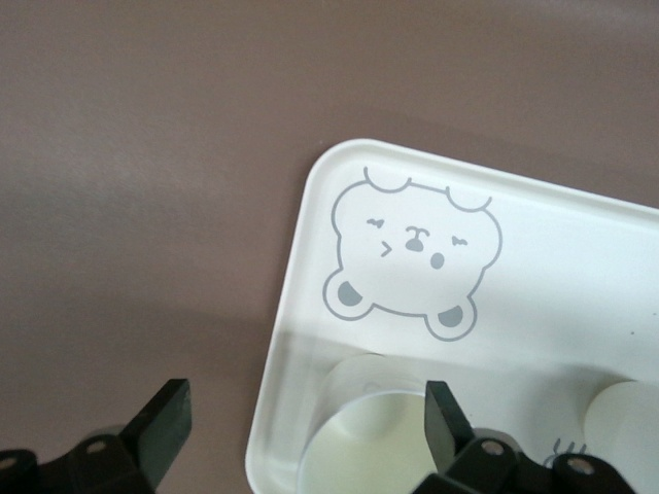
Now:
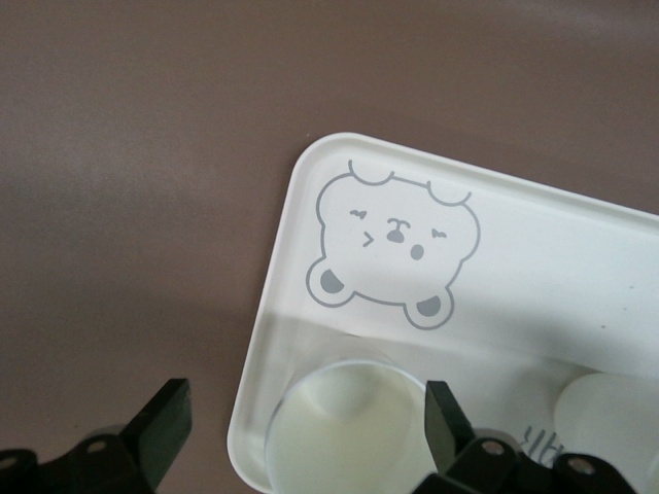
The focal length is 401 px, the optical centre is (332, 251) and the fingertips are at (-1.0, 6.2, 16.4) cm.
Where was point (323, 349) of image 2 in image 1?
[343, 363]
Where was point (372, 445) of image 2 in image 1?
[398, 466]
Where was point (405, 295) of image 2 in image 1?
[425, 306]
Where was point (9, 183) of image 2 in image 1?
[11, 200]
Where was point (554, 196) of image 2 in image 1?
[579, 198]
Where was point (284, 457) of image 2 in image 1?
[309, 478]
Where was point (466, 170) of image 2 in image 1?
[487, 174]
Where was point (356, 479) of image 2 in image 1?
out of view
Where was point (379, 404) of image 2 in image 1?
[404, 425]
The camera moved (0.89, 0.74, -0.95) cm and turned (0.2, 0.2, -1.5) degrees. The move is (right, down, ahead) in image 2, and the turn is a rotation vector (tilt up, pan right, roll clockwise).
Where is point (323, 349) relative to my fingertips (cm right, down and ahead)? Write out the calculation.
In image 1: (343, 363)
Lens distortion: small
Corrected for the turn = (343, 363) rotated by (-0.2, -0.2, 1.5) degrees = (339, 365)
Shift in x = 339 − 323 = 16 px
Pixels from centre = 339 − 332 = 7 px
Depth = (focal length × move right − pixels from centre × move ahead) ÷ shift = (401 × 0.89 − 7 × (-0.95)) ÷ 16 = (356.89 − (-6.65)) ÷ 16 = 363.54 ÷ 16 = 22.7 cm
Right of the camera = (x − centre x) × depth ÷ focal length = (323 − 332) × 22.7 ÷ 401 = -0.5 cm
Down from the camera = (y − centre y) × depth ÷ focal length = (349 − 251) × 22.7 ÷ 401 = 5.5 cm
Offset = (right, down, depth) − fingertips = (-0.5, 5.5, 22.7) − (-1.0, 6.2, 16.4) = (0.5, -0.7, 6.3) cm
Would closing now pinch that exact spot? no
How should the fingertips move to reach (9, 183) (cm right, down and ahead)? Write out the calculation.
In image 1: (11, 200)
Lens distortion: small
Corrected for the turn = (11, 200) rotated by (-0.2, -0.2, 1.5) degrees = (10, 193)
Shift in y = 193 − 183 = 10 px
Pixels from centre = 193 − 251 = -58 px
Depth = (focal length × move down − pixels from centre × move ahead) ÷ shift = (401 × 0.74 − (-58) × (-0.95)) ÷ 10 = (296.74 − 55.1) ÷ 10 = 241.64 ÷ 10 = 24.2 cm
Right of the camera ≈ -19.8 cm
Down from the camera ≈ -4.1 cm
Offset = (right, down, depth) − fingertips = (-19.8, -4.1, 24.2) − (-1.0, 6.2, 16.4) = (-18.8, -10.3, 7.8) cm
Would closing now pinch that exact spot? no
